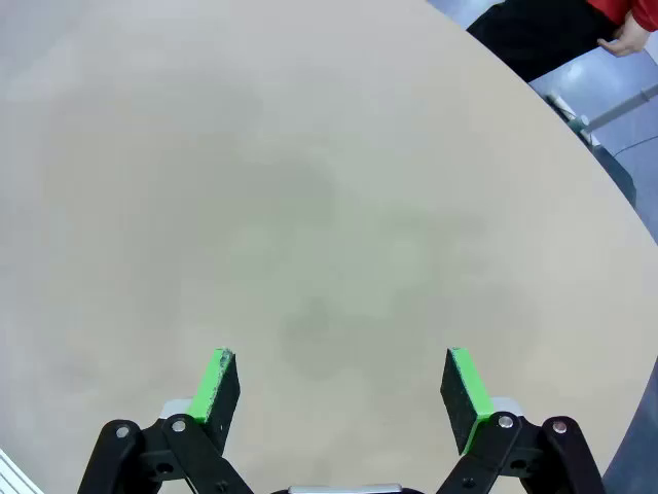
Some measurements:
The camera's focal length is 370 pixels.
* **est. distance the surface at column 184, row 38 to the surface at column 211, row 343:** 25.4 cm.
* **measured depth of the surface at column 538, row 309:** 29.3 cm.
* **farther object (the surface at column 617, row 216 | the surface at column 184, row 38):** The surface at column 617, row 216.
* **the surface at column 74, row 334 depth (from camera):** 22.9 cm.
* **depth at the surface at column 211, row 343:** 24.7 cm.
